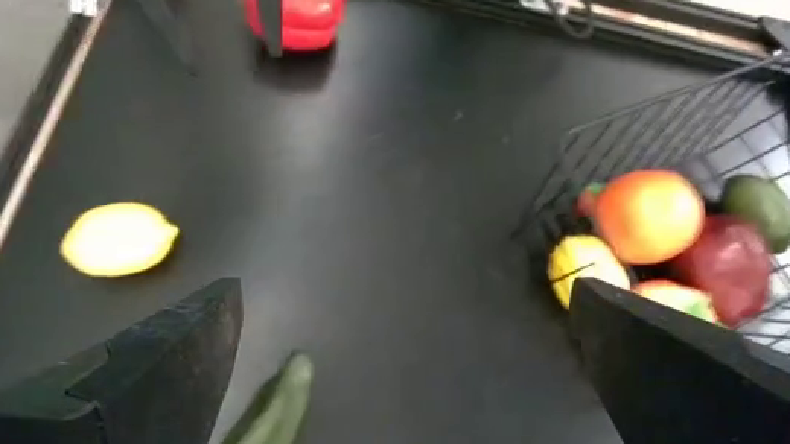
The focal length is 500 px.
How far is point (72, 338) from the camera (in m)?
0.347
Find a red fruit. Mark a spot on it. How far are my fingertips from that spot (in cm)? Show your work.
Where the fingertips would meet: pixel (419, 307), depth ≈ 10.9 cm
Red fruit: pixel (725, 266), depth ≈ 37.6 cm
Ahead = object depth - fingertip depth = 37.6 - 10.9 = 26.7 cm
Right of the fingertips ≈ 25.9 cm
Down from the fingertips ≈ 1.6 cm
Straight-line distance = √(ahead² + right² + down²) = √(26.7² + 25.9² + 1.6²) = 37.2 cm
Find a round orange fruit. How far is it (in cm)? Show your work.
Pixel: (650, 209)
Edges: (649, 171), (649, 263)
Apparent size = 263 - 171 = 92 px
Physical size ≈ 7.0 cm
Depth = focal length · physical size / apparent size = 500 · 7.0 / 92 = 38.0 cm
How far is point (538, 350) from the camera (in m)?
0.398
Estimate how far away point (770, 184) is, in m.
0.433
